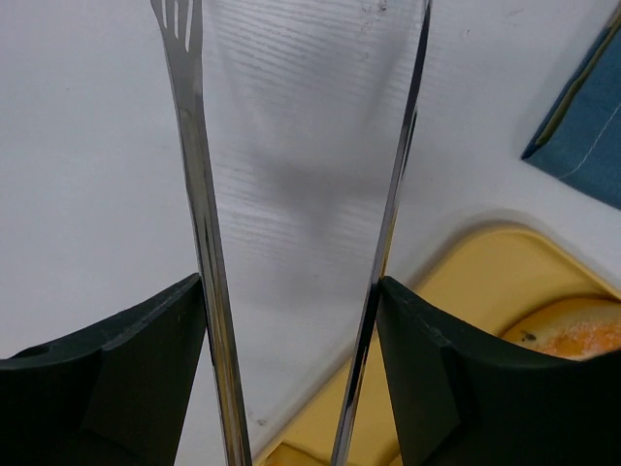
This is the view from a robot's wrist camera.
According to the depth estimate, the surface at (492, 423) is 5.9 cm from the camera.
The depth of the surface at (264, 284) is 23.3 cm.
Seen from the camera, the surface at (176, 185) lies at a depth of 21.1 cm.
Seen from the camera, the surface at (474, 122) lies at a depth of 18.9 cm.
